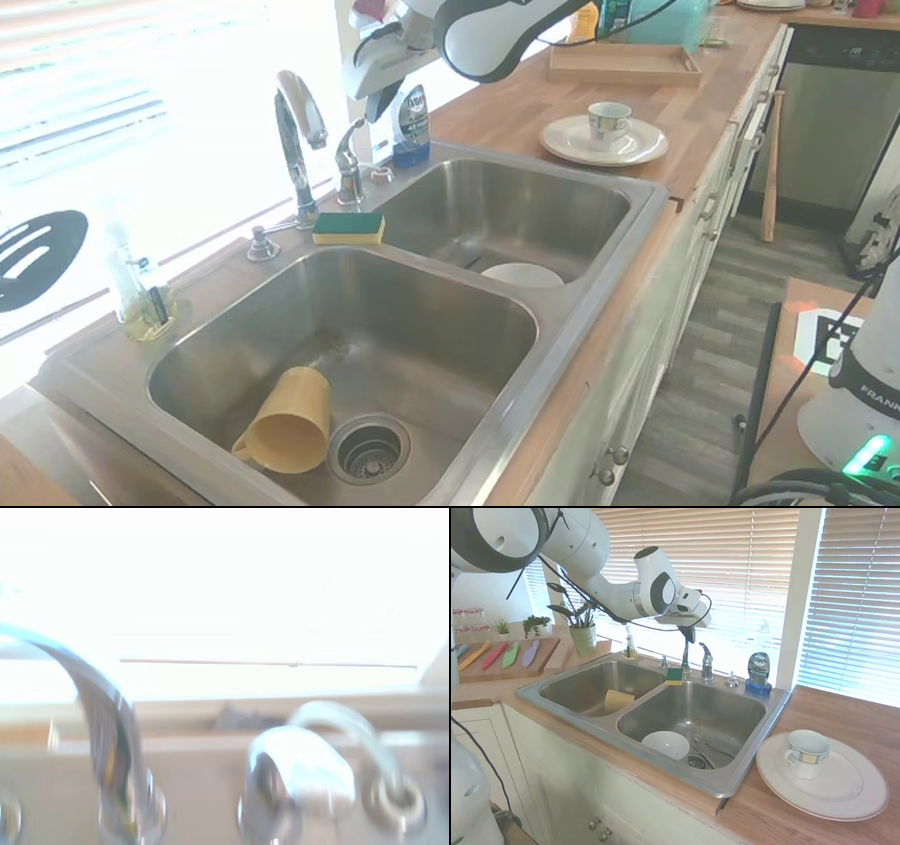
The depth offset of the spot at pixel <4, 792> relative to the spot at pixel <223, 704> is -4.3in.
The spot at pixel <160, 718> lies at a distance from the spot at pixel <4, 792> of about 6.2in.
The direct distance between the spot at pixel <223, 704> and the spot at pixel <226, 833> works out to 6.1in.
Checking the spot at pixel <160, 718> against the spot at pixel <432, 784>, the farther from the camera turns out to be the spot at pixel <160, 718>.
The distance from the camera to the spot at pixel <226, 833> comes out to 13.3in.
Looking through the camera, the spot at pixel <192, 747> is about 14.9in away.
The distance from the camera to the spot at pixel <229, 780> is 14.3in.
